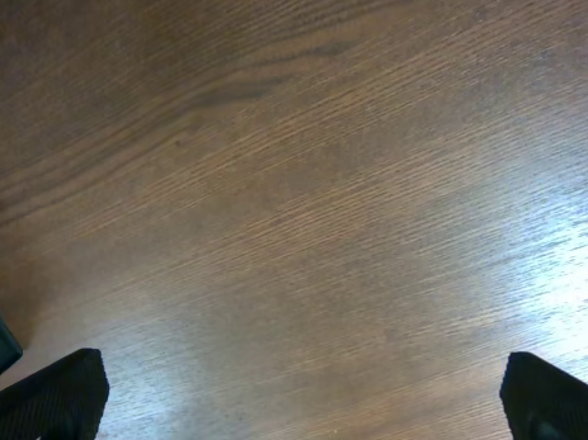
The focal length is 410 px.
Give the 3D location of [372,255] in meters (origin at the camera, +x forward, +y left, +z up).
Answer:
(0.260, -0.050, -0.022)

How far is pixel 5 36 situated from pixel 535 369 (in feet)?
1.029

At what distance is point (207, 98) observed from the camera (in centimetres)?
24.4

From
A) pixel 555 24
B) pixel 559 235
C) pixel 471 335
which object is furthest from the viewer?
pixel 471 335

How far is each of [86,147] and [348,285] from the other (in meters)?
0.191

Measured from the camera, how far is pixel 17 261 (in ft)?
0.998

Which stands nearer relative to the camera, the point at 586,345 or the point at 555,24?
the point at 555,24

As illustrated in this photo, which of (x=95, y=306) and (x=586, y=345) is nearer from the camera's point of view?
(x=586, y=345)

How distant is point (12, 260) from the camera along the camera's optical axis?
0.999ft

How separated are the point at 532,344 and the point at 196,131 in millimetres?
254

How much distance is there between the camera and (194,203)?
0.876 ft

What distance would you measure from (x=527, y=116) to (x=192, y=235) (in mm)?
213

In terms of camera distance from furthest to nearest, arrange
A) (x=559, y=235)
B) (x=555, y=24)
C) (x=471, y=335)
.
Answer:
1. (x=471, y=335)
2. (x=559, y=235)
3. (x=555, y=24)

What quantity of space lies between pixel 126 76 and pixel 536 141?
0.239m

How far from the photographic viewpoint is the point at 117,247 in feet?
0.941

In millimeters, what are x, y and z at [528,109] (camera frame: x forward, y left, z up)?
(219, -127, 60)

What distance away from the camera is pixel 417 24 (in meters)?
0.214

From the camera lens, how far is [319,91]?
0.765 ft

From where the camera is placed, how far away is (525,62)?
21.2 cm

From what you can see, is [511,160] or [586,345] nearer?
[511,160]

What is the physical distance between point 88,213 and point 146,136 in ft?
0.237

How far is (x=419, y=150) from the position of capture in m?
0.235

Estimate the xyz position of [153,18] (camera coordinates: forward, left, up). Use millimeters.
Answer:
(234, 80, 114)
